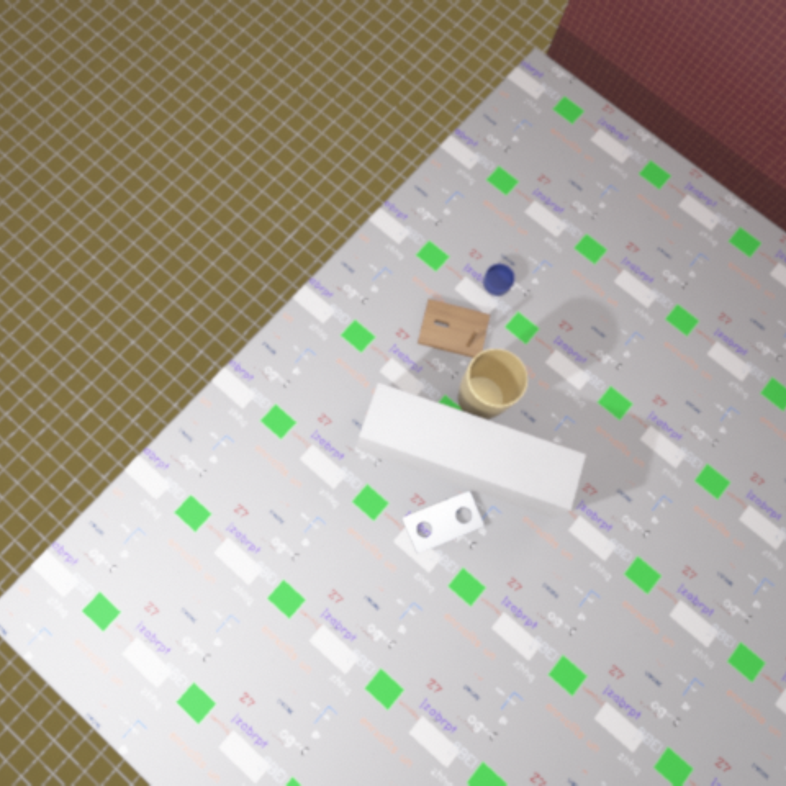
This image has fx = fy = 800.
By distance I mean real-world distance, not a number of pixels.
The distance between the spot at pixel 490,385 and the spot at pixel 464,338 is 70 mm.
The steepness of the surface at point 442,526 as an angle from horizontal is 0°.
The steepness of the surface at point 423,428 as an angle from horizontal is 0°.
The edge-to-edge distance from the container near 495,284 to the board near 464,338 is 30 mm.
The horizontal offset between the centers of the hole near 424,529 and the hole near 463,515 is 52 mm.
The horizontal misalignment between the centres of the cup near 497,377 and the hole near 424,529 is 183 mm.
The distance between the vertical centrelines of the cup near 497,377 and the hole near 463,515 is 151 mm.
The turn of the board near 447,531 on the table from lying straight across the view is 23°.
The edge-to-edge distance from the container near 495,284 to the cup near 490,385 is 111 mm.
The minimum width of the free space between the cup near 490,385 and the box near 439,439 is 12 mm.
